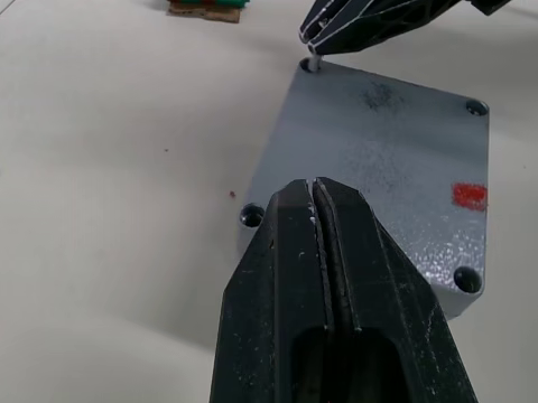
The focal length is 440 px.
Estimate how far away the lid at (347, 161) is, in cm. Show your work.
True size ≈ 7.1 cm
Edges: (272, 130), (486, 218)
Size in the image = √((486 - 272)² + (218 - 130)²) = 231 px
Distance from the camera = focal length · true size / size in the image = 440 · 7.1 / 231 = 13.5 cm
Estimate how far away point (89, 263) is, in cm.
16.8
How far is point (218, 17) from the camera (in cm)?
25.8
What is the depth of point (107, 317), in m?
0.157
